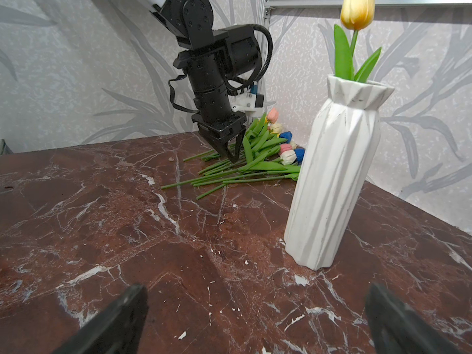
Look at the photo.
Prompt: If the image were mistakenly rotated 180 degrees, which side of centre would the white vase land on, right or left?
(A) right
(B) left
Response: B

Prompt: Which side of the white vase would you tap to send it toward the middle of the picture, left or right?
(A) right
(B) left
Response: A

